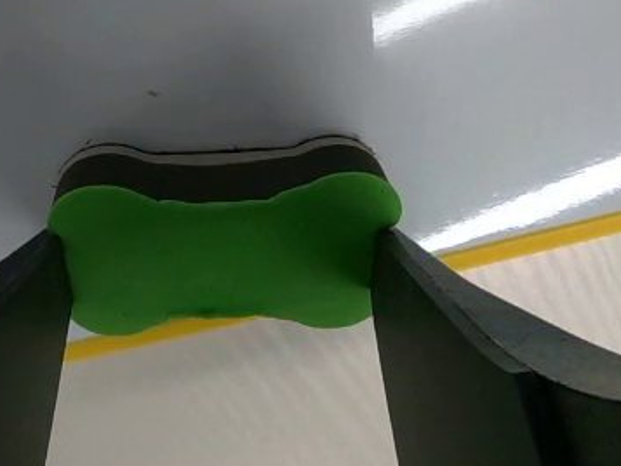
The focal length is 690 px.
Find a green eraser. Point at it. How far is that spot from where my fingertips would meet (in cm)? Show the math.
Where the fingertips would meet: at (222, 242), depth ~ 14.9 cm
Green eraser: at (239, 232), depth ~ 13.9 cm
Forward = object depth - fingertip depth = 13.9 - 14.9 = -1.0 cm
Right of the fingertips ~ 0.3 cm
Down from the fingertips ~ -0.3 cm
Total distance = sqrt(forward**2 + right**2 + down**2) = sqrt((-1.0)**2 + 0.3**2 + (-0.3)**2) = 1.1 cm
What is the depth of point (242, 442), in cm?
19.2
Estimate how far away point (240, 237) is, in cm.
14.0
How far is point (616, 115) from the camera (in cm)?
14.5
